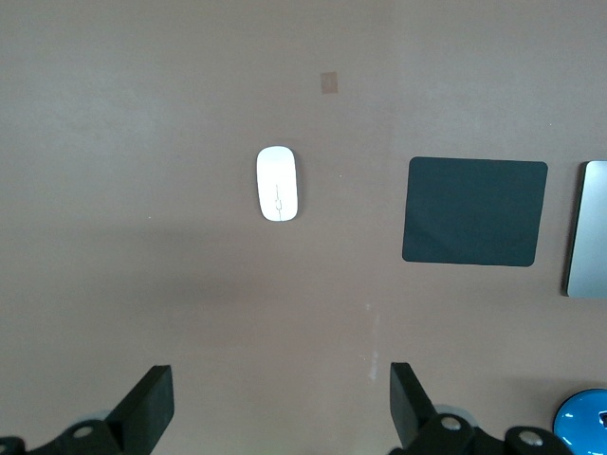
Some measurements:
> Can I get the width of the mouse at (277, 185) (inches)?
I'd say 2.4in.
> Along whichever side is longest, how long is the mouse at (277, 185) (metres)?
Somewhere around 0.113m.
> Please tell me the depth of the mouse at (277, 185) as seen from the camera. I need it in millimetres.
That's 557mm.
